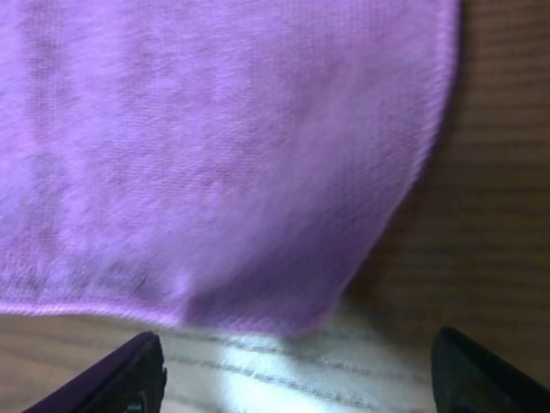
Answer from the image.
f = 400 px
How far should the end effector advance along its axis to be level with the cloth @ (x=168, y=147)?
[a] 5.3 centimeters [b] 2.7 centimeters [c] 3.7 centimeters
[a] 5.3 centimeters
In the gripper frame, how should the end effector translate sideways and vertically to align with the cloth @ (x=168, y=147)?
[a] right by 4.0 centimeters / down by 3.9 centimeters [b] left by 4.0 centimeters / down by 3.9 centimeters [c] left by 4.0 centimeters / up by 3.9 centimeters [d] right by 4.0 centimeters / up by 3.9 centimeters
[c] left by 4.0 centimeters / up by 3.9 centimeters
